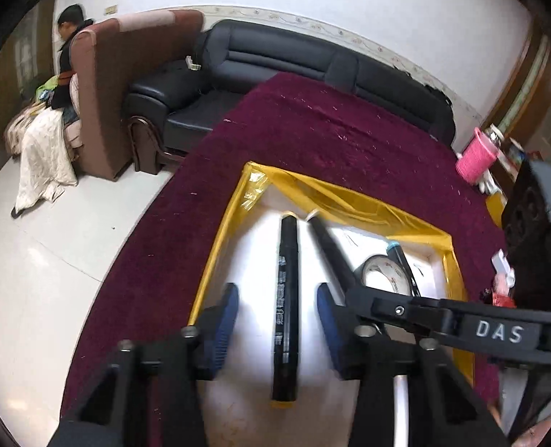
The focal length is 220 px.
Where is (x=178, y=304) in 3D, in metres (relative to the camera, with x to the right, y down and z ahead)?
(-0.064, 0.052, 0.128)

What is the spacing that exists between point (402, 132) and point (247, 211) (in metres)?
0.494

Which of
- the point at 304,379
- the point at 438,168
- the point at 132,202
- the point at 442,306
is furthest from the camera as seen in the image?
the point at 132,202

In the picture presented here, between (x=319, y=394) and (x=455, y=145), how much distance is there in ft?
6.753

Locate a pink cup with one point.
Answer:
[474, 161]

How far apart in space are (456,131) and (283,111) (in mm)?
1829

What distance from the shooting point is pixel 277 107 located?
33.2 centimetres

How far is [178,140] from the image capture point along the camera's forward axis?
3.078ft

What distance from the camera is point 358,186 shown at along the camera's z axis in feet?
0.853

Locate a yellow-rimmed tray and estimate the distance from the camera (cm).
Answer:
(354,200), 18.4 cm

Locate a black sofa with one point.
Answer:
[279,71]

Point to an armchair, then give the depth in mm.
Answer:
[132,75], 756 mm

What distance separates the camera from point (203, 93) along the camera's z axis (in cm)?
105.6

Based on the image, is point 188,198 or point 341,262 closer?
point 341,262

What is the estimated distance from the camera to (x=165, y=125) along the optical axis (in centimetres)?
88.5

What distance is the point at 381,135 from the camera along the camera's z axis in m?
0.389

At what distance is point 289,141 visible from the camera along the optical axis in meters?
0.278

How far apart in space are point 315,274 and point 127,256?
145 millimetres

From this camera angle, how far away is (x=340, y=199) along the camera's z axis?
184 mm

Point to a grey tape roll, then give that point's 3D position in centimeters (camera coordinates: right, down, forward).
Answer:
(381, 277), at (9.6, 4.8, 18.0)

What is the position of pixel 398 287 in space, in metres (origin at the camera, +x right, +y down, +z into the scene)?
(0.110, 0.057, 0.171)

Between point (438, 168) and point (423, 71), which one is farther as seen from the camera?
point (423, 71)
